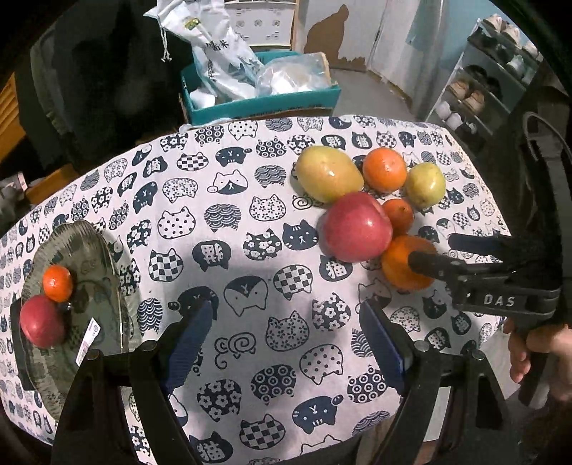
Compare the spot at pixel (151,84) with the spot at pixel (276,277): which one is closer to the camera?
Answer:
The spot at pixel (276,277) is closest.
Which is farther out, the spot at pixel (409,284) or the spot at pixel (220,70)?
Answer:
The more distant is the spot at pixel (220,70).
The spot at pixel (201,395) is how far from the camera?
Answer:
14.0 cm from the camera.
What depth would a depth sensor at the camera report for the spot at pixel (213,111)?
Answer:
It's 35.1 cm away.
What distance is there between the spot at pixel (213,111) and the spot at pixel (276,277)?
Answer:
Close to 33.9 cm.
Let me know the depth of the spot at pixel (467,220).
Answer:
Somewhere near 28.4 cm.
